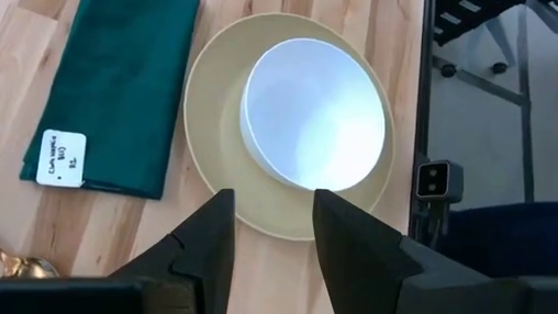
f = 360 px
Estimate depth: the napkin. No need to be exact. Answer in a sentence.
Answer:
The napkin lies at roughly 34 centimeters from the camera.
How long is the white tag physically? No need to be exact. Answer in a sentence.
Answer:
Based on the photo, the length of the white tag is estimated at 5 centimeters.
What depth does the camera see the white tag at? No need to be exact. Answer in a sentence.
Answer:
The white tag lies at roughly 31 centimeters from the camera.
